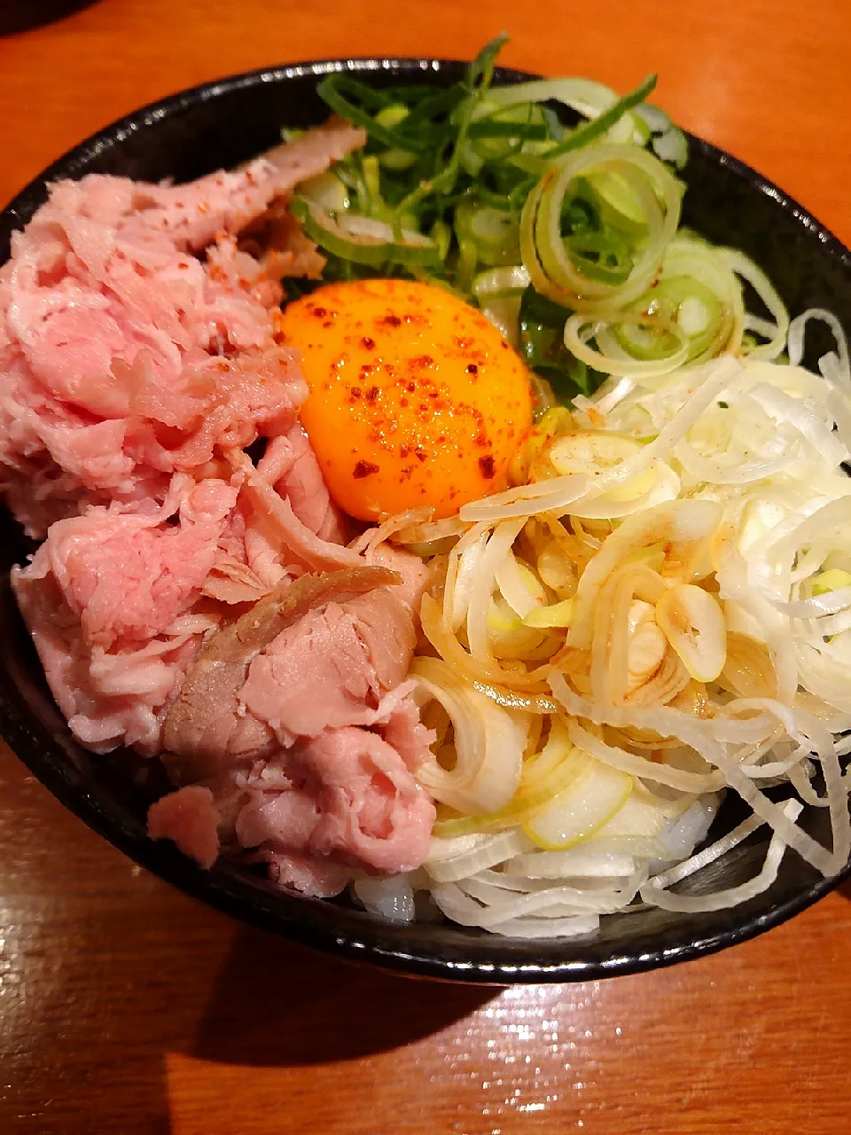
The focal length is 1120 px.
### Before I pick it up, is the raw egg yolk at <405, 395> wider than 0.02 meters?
Yes.

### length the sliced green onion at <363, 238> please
Approximately 0.025 meters.

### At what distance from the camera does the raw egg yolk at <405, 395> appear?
Approximately 0.167 meters.

